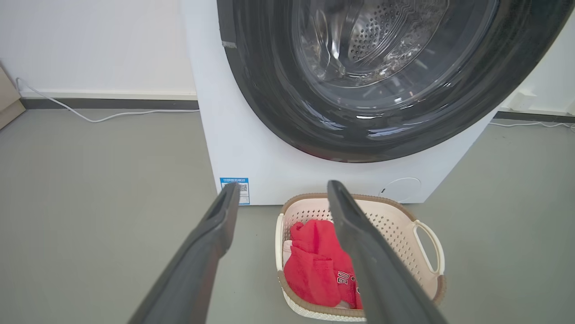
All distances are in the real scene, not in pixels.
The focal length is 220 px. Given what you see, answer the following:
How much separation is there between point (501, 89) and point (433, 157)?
0.648 ft

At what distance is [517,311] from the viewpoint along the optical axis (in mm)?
437

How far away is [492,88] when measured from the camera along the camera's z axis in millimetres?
341

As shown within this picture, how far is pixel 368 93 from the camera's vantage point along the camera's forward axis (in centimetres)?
39.0

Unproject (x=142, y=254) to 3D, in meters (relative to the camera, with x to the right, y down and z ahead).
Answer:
(-0.336, 0.231, 0.498)

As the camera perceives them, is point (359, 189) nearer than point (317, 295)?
No

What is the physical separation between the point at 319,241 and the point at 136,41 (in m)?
0.98

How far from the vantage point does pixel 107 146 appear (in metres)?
0.76

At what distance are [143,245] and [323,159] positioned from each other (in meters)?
0.47

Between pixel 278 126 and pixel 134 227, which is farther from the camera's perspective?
pixel 134 227

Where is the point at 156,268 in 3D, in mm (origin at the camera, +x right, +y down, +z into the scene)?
(-286, 251, 471)

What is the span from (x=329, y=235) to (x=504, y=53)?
0.42 m

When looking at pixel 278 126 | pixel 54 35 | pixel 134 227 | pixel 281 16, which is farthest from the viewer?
pixel 54 35

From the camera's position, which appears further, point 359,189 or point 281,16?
point 359,189

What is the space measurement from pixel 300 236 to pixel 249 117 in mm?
252

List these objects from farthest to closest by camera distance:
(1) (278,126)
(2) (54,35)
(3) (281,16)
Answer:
(2) (54,35) → (1) (278,126) → (3) (281,16)

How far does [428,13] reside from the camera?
0.32 m

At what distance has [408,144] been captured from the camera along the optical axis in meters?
0.41

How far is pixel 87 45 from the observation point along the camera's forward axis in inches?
32.25

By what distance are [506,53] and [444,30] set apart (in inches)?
3.77

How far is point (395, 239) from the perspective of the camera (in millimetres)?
486

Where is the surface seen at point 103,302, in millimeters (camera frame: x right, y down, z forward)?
(-367, 297, 417)

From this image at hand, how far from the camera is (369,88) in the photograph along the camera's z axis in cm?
38.9
